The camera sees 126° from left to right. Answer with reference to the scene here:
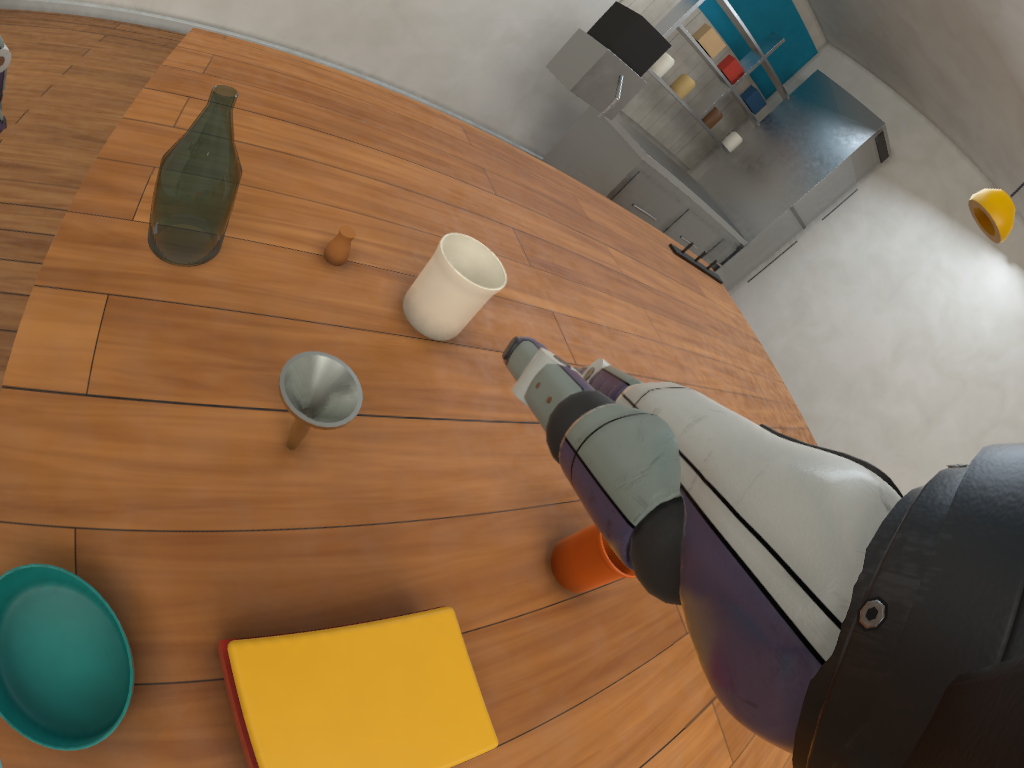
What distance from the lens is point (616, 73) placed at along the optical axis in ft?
7.500

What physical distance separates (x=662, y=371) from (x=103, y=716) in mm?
1182

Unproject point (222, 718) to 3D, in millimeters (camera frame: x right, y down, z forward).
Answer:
(-230, 266, 250)

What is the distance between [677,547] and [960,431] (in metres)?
4.553

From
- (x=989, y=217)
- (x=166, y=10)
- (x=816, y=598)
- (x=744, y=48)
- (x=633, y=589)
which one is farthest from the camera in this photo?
(x=744, y=48)

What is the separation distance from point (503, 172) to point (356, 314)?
83.7cm

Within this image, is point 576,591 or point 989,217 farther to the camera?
point 989,217

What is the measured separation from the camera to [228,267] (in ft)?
1.626

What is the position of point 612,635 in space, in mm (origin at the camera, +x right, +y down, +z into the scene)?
(134, 335, 547)

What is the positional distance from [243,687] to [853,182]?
516.4 cm

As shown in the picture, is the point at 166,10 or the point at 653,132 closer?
the point at 166,10

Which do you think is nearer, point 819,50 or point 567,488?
point 567,488

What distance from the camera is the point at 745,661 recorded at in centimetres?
5.0

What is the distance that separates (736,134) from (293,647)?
5.047 meters

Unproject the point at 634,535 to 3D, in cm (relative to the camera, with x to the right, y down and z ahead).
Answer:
(2.3, 2.9, 8.3)

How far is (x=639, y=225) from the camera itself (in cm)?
186.2

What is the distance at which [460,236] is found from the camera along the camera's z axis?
2.087 ft

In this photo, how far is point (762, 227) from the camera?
3.701 metres

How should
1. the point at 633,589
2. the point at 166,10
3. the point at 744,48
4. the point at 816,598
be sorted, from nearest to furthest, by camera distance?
the point at 816,598 → the point at 633,589 → the point at 166,10 → the point at 744,48

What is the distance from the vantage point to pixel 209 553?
325 mm

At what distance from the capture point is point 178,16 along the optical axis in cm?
188.6

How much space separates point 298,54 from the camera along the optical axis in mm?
2528

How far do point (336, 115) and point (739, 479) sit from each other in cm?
109.4
